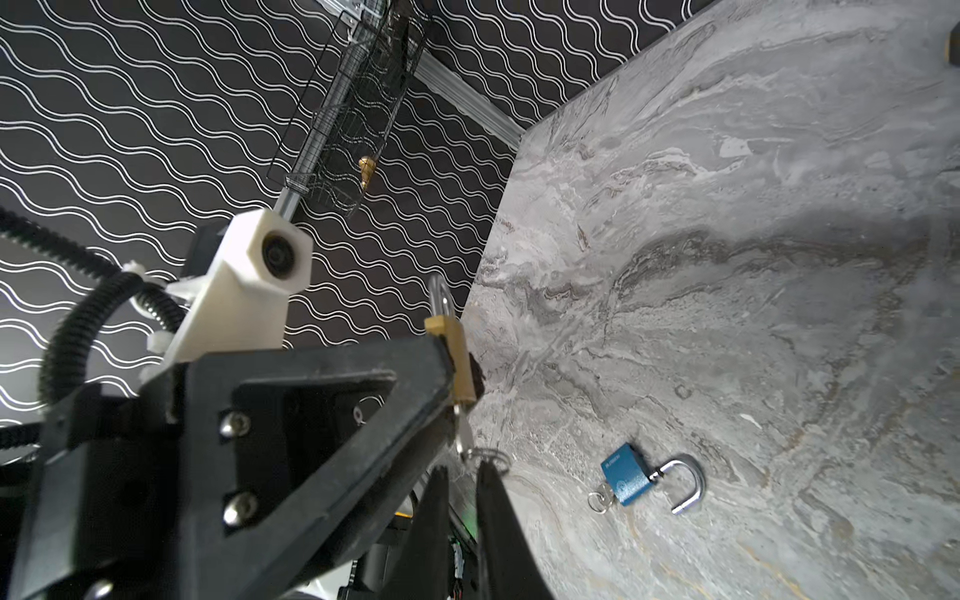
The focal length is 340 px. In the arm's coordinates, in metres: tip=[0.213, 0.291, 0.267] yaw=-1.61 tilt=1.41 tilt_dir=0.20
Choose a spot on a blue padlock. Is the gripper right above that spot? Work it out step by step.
Blue padlock: pixel (623, 480)
Spot straight below the gripper: (459, 483)
Gap right in the picture ≈ -0.099 m (measured in the arm's xy plane; from this camera angle, the point appears right of the landing spot)
Gap up in the picture ≈ 0.073 m
Picture right, in the arm's axes = (cos(yaw), sin(yaw)) = (cos(-1.61), sin(-1.61)) = (-0.039, -0.999)
Picture up, in the arm's axes = (-sin(yaw), cos(yaw)) = (0.999, -0.039)
Move = gap right × picture right + gap up × picture up = -0.099 × (-0.039, -0.999) + 0.073 × (0.999, -0.039) = (0.077, 0.096) m
New position = tip + move = (0.213, 0.291) + (0.077, 0.096) = (0.290, 0.387) m
Length of the move = √(0.077² + 0.096²) = 0.123 m
Lined up (within 0.02 m)? 0.123 ≥ 0.02, so no
